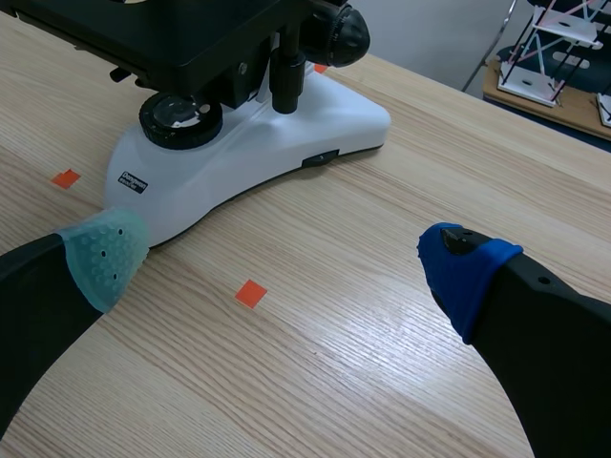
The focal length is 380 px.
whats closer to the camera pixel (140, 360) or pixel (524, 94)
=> pixel (140, 360)
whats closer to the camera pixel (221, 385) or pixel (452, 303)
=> pixel (452, 303)
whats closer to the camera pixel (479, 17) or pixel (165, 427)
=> pixel (165, 427)
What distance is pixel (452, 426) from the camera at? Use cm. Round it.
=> around 27 cm
